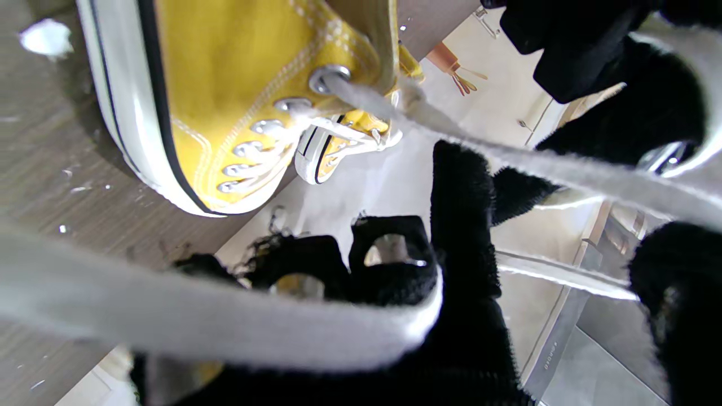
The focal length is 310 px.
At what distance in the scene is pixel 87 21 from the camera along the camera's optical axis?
8.4cm

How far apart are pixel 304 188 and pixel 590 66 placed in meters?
0.455

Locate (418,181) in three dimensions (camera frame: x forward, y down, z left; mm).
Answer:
(587, -51, -114)

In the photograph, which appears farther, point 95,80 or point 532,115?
point 532,115

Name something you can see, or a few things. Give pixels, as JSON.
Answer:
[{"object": "top eyelet", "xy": [328, 77]}]

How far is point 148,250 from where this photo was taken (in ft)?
0.848

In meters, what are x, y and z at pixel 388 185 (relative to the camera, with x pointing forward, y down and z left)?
(0.571, -0.041, -0.057)

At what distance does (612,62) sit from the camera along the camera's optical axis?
103 mm

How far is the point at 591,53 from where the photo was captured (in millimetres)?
98

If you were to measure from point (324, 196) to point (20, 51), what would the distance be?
45.6cm

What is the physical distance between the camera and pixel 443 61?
2.027 ft

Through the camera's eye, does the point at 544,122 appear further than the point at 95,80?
Yes

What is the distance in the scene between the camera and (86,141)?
122mm

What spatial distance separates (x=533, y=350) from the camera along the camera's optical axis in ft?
1.969

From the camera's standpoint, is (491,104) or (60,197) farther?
(491,104)

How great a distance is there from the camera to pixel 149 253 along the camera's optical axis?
26.5 cm

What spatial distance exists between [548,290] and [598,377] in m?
0.217

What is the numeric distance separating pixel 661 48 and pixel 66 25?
0.177m
